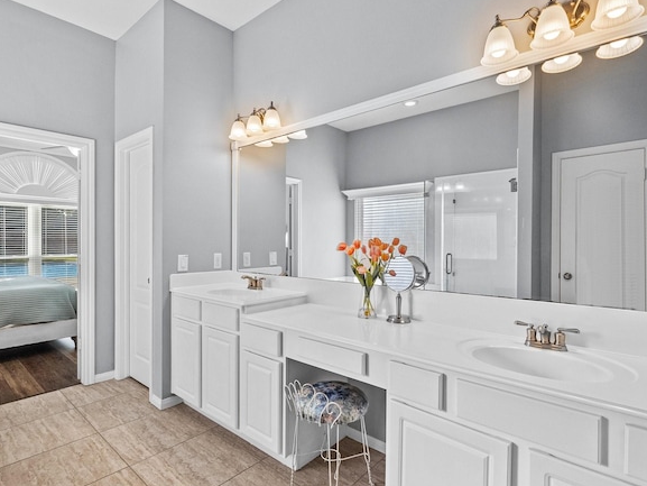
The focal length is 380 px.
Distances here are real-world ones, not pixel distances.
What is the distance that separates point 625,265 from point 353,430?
5.65 ft

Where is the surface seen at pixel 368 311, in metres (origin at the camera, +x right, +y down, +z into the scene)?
(0.24, 0.37, 2.06)

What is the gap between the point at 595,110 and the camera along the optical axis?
5.00ft

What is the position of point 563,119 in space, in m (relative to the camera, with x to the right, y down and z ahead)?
(1.01, -0.52, 1.60)

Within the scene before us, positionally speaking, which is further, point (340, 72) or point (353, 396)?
point (340, 72)

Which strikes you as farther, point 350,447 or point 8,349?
point 8,349

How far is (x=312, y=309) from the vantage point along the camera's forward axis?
2.30 metres

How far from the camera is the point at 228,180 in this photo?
125 inches

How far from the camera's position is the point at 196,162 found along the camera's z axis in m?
2.97

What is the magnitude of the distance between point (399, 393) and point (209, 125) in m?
2.51

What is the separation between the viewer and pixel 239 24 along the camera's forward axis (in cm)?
310

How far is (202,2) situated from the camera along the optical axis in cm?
284

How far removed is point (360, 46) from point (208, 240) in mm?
1798

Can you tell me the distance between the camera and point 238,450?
2226mm

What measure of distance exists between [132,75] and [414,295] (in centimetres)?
285

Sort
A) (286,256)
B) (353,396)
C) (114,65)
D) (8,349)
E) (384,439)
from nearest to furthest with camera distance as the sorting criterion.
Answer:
(353,396) → (384,439) → (286,256) → (114,65) → (8,349)

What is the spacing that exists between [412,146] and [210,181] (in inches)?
66.6

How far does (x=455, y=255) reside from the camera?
1.90m

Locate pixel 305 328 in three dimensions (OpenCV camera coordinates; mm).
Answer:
(-85, 405, 1805)

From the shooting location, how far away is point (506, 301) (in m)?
1.72

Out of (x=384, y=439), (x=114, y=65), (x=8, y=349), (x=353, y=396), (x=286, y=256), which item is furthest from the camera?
(x=8, y=349)

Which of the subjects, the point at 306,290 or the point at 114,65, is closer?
the point at 306,290

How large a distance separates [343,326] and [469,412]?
743 mm
